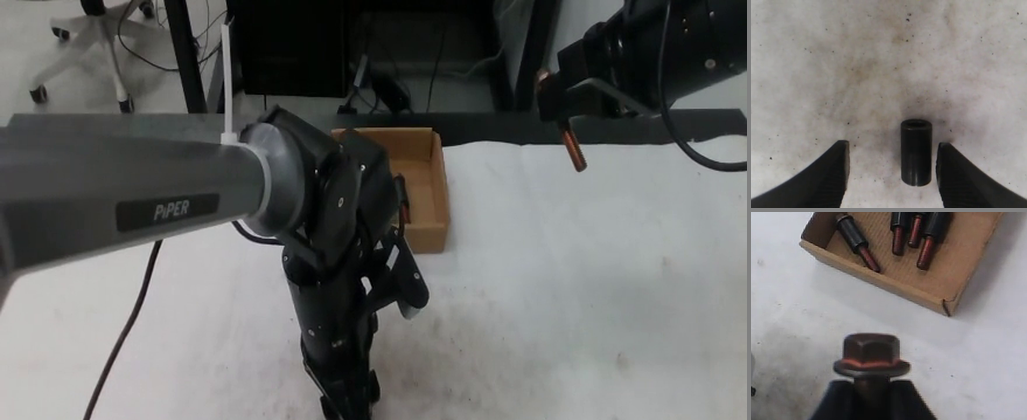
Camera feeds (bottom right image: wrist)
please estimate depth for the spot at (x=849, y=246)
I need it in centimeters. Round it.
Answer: 42cm
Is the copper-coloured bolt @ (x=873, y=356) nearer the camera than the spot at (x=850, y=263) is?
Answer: yes
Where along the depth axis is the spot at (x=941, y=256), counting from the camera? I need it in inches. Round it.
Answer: 16in
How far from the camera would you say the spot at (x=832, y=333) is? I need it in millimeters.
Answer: 408mm
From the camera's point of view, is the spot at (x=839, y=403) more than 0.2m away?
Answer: no
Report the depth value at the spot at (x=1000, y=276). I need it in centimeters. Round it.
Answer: 39cm
